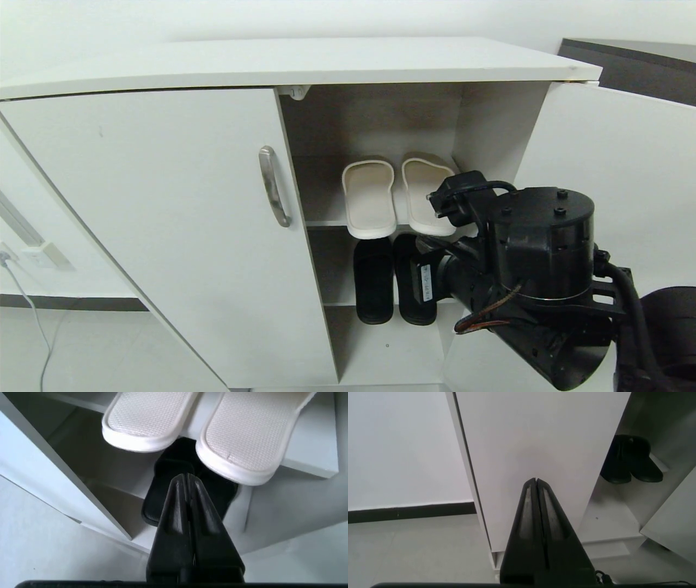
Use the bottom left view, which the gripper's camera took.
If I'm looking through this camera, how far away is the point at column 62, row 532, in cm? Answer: The depth is 75.8 cm.
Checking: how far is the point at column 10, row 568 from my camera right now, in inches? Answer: 27.9 in, roughly.
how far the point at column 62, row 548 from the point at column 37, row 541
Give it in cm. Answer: Around 11.9 cm, point to point.
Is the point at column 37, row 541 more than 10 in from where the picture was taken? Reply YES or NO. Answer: YES
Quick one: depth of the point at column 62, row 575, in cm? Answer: 69.1 cm, roughly.
